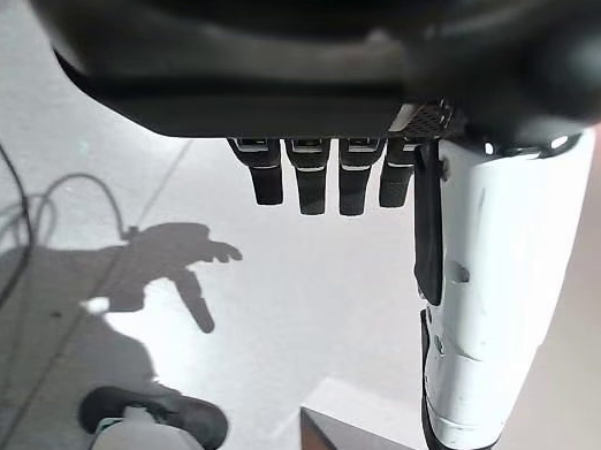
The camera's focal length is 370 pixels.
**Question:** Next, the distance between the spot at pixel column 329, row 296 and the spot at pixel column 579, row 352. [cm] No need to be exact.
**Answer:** Roughly 72 cm in a straight line.

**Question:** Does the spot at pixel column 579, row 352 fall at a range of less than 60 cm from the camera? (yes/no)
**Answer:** No.

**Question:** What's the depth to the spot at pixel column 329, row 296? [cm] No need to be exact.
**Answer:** The depth is 65 cm.

